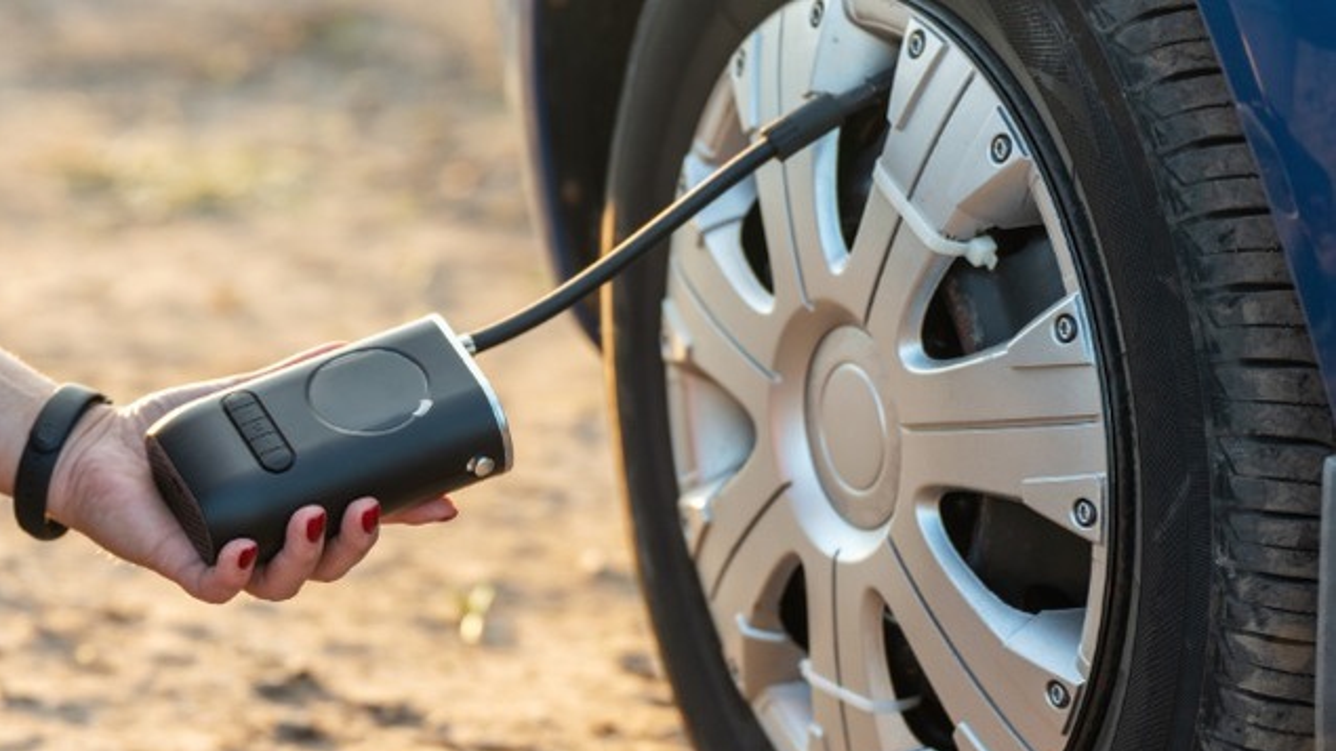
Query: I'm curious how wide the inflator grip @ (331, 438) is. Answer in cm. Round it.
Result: 7 centimeters.
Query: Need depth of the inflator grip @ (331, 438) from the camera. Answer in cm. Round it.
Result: 133 centimeters.
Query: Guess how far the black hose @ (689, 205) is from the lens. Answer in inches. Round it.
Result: 55 inches.
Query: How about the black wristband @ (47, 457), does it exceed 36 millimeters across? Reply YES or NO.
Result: NO.
